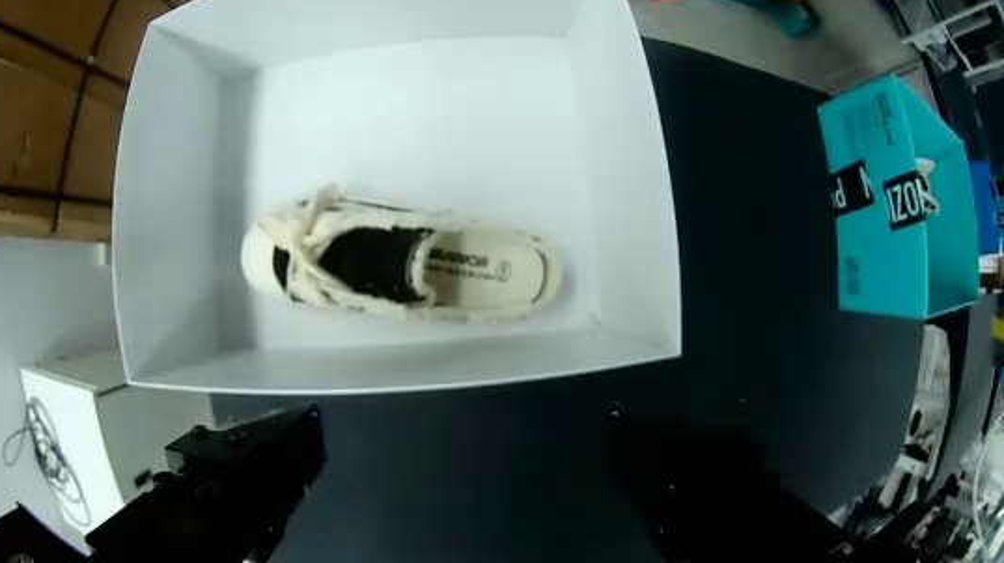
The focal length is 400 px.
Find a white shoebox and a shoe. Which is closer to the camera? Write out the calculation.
White shoebox: pixel (465, 77), depth ≈ 34.0 cm
Shoe: pixel (333, 250), depth ≈ 28.2 cm
Comparison: 28.2 < 34.0
Closer: shoe
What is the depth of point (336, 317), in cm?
34.0
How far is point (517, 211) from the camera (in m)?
0.342
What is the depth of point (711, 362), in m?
0.347
